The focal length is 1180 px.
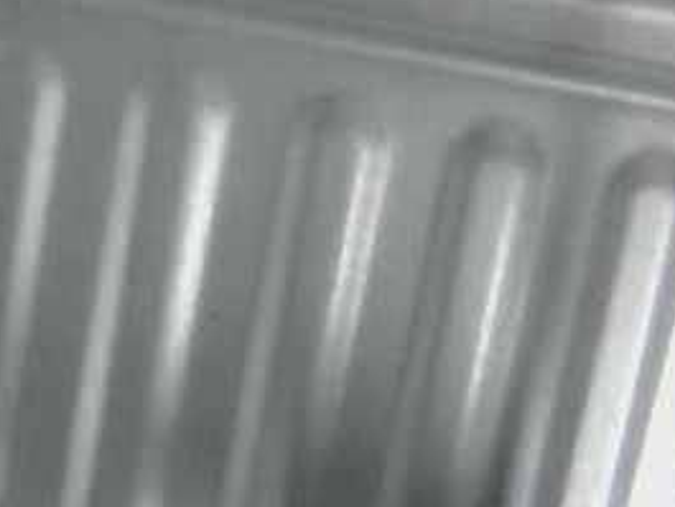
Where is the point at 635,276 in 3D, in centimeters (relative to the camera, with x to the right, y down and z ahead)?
(3.8, 0.3, 15.5)

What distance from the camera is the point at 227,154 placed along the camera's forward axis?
14.7 cm

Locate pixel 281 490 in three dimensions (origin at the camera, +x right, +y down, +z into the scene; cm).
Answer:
(-0.7, 3.1, 15.3)

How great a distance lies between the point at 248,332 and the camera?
150 millimetres

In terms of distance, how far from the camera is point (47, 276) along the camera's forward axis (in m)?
0.145

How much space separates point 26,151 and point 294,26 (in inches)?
1.42

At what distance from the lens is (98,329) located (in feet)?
0.483

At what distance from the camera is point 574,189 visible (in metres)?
0.152

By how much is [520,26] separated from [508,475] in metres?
0.057

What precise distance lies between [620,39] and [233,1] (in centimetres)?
4.8

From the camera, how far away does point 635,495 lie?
0.519 feet

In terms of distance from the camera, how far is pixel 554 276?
15.3 cm

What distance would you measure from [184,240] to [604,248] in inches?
2.09

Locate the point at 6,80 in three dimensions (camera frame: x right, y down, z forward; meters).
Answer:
(-0.040, -0.021, 0.142)

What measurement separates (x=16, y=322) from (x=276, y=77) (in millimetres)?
44

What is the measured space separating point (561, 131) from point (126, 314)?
5.9 centimetres

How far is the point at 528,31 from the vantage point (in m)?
0.149

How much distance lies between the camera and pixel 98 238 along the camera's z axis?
14.6 cm
